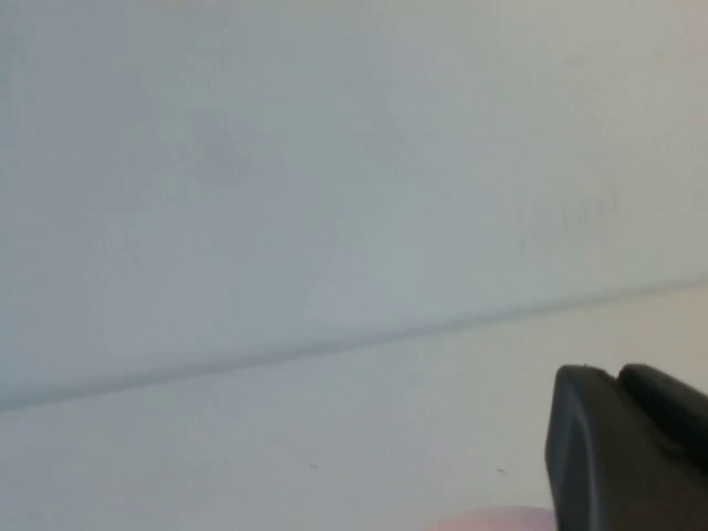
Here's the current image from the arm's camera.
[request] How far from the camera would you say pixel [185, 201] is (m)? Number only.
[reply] 0.655
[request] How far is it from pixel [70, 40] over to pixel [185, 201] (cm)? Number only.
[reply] 17.1
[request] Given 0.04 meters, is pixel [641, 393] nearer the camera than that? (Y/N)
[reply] N
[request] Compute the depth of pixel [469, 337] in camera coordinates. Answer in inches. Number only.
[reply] 30.0
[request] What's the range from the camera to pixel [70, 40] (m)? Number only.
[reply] 0.575
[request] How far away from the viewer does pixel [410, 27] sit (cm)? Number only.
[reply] 63.5
